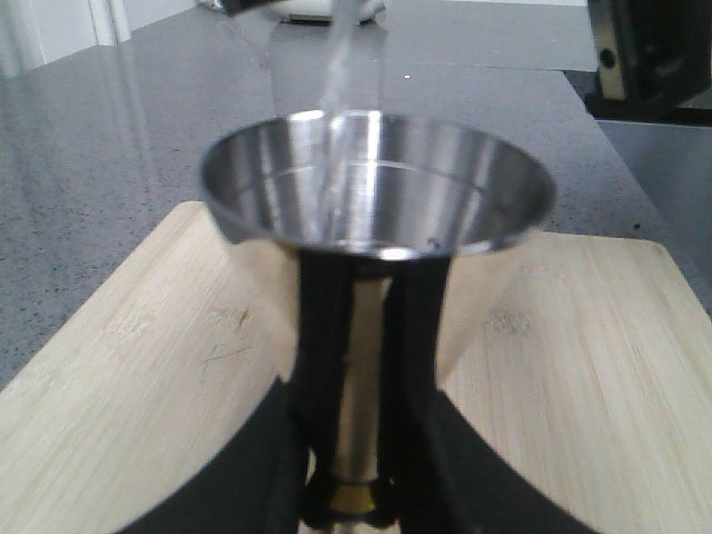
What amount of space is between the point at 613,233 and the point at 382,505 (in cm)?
30.4

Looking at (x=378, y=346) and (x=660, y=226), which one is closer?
(x=378, y=346)

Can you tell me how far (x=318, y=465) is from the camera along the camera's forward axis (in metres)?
0.092

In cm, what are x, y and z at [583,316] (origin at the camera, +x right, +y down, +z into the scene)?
(10.0, 3.2, 24.4)

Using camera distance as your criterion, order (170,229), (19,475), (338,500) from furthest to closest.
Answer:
(170,229)
(19,475)
(338,500)

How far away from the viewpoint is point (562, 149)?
47.0 centimetres

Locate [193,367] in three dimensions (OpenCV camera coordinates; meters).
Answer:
(-0.064, 0.048, 0.215)

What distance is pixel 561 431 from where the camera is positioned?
19.1cm

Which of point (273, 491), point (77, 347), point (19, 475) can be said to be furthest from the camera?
point (77, 347)

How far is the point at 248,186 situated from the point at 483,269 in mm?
42

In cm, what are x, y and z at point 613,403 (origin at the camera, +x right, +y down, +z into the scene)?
(9.4, 5.8, 20.2)

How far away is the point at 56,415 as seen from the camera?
0.633 ft

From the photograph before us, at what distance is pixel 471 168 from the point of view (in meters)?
0.103

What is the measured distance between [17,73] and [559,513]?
72.9 centimetres

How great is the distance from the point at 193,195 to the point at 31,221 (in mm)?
98

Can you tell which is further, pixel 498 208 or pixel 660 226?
pixel 660 226

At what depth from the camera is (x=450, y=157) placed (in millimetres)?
106

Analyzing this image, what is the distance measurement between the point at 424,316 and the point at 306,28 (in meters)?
0.887

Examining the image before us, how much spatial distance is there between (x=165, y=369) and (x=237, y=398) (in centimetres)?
3.3

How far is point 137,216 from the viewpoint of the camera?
13.91 inches

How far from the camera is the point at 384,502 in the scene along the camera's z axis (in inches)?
3.75

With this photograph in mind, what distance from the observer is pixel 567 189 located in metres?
0.402

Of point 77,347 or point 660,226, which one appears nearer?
point 77,347
